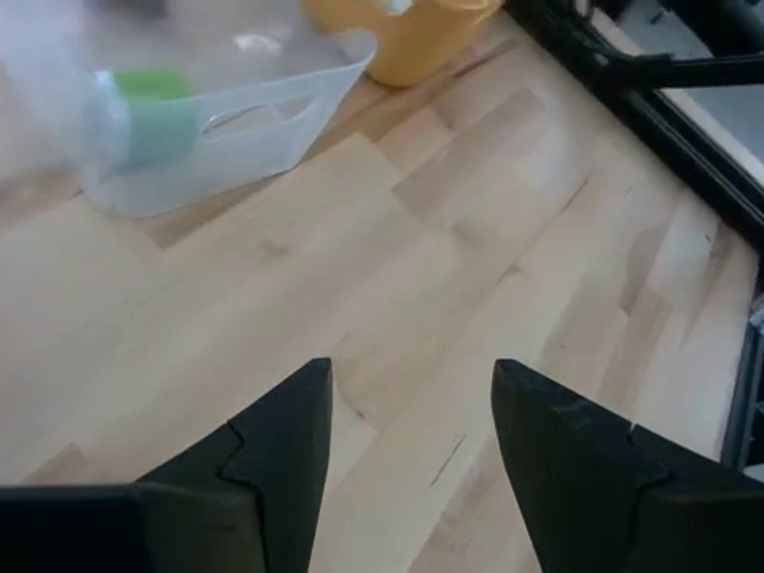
- I want to point straight at the orange bin located at x=424, y=34. In my camera view, up or down?
= up
- How much do the fingers need to go left or right to get in line with the orange bin located at x=424, y=34 in cm? Round it. Just the number. Positive means right.
= +3
- Quick one: depth of the orange bin located at x=424, y=34 in cm? Round it. Just the number.
= 34
